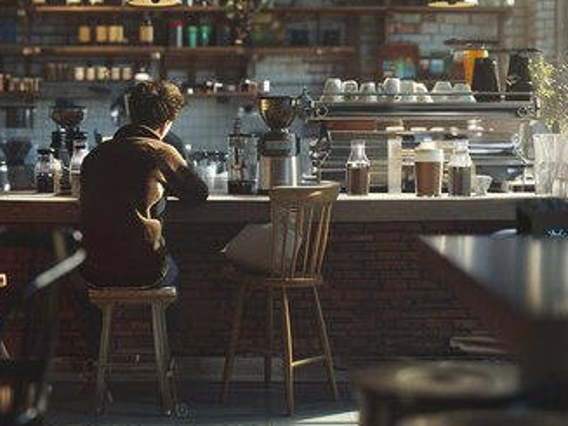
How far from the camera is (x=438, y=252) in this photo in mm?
2639

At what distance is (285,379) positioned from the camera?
18.5ft

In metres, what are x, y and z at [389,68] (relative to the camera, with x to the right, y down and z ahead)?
(0.91, -1.24, 10.86)

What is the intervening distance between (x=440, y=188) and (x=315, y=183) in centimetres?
81

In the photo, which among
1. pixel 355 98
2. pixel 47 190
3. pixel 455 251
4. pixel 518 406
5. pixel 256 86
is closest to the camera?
pixel 518 406

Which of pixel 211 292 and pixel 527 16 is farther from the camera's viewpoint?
pixel 527 16

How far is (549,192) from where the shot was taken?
19.8ft

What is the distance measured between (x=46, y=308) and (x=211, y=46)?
831 cm

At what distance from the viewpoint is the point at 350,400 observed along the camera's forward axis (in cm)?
584

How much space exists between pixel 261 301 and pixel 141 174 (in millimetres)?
1056

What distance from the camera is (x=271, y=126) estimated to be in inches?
251

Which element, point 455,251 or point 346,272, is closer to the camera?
point 455,251

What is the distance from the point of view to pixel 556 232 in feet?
11.2

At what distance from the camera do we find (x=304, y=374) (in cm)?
633

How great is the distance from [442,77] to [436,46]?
0.43 meters

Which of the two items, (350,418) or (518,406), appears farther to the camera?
(350,418)

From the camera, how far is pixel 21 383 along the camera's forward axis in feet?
10.0

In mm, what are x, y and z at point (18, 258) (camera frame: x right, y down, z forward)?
(-1305, 222, 6200)

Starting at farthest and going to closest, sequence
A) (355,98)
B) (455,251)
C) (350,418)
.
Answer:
1. (355,98)
2. (350,418)
3. (455,251)

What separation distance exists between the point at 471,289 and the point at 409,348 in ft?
13.9

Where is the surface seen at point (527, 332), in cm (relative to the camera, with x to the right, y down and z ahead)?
(32, 16, 169)

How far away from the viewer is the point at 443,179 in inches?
257

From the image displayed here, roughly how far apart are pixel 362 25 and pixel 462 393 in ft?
30.6
